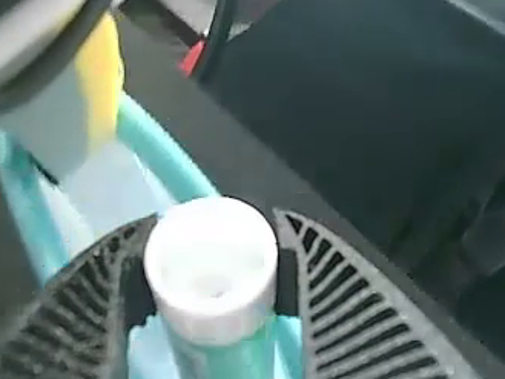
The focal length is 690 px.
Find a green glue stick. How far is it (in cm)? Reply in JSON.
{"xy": [217, 341], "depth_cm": 12.5}
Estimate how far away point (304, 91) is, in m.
0.790
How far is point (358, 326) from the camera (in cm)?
10.0
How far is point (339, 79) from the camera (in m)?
0.760
